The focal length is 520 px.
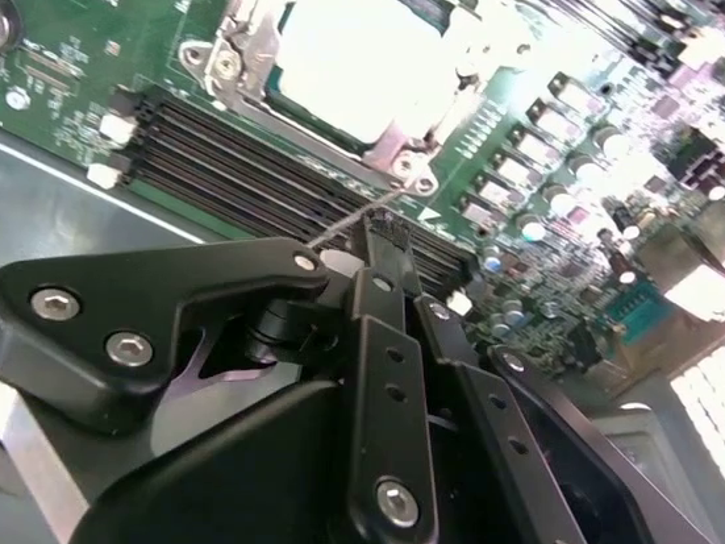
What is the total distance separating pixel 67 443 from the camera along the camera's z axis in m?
0.07

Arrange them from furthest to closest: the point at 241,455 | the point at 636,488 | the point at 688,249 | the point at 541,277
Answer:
the point at 541,277
the point at 688,249
the point at 636,488
the point at 241,455

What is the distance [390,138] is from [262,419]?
0.422 ft

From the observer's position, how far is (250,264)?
0.10 meters

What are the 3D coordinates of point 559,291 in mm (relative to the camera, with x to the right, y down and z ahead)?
(85, 9, 229)

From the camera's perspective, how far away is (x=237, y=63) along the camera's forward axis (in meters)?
0.17

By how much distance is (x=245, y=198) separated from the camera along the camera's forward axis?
204 millimetres

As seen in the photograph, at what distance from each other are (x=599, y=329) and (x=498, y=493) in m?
0.18

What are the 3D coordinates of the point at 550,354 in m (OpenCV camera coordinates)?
(0.090, 0.040, 0.252)

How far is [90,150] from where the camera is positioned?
19.7 cm

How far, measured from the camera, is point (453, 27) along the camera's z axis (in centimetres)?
16.1

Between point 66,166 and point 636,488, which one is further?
point 66,166

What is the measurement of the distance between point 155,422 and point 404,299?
0.226 ft

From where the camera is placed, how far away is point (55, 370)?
0.07 metres

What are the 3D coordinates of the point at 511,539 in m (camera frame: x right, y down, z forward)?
(0.020, 0.035, 0.068)

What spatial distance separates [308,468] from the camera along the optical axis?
7.0cm

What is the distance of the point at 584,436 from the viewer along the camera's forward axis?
0.334ft

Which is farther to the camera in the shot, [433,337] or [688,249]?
[688,249]

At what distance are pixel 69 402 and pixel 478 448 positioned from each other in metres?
0.06

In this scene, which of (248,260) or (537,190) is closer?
(248,260)

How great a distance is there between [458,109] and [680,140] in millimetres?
80

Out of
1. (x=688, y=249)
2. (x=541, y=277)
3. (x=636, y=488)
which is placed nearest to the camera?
(x=636, y=488)

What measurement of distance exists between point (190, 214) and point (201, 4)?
0.258ft
